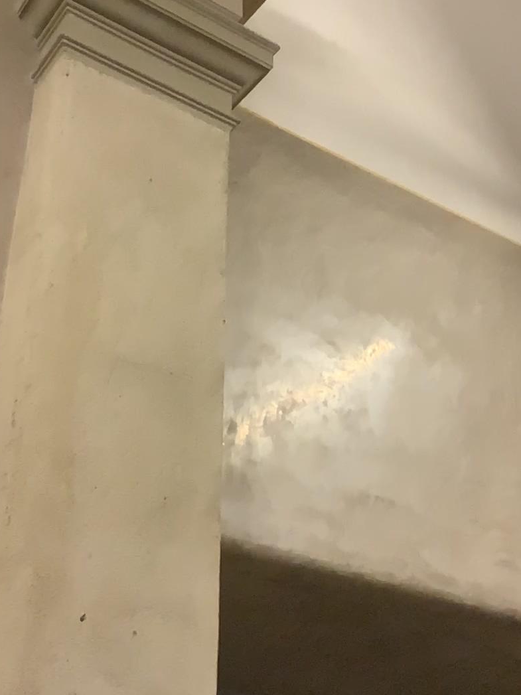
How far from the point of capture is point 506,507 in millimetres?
3377

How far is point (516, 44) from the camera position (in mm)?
4748

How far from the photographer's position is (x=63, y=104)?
2.73 meters

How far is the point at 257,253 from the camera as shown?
10.5 ft

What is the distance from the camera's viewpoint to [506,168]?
426 centimetres

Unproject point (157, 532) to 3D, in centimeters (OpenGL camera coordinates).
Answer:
(-23, -41, -236)

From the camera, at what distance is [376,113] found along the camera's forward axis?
12.7ft

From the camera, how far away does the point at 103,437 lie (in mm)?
2358

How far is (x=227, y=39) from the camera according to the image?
313 cm

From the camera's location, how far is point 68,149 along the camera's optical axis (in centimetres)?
265

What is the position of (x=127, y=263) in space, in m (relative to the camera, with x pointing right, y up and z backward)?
(-0.33, 0.21, -2.63)

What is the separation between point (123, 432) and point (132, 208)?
0.63 m

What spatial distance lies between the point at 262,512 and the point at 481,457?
931mm

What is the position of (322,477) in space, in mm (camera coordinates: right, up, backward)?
(171, -361, -2969)
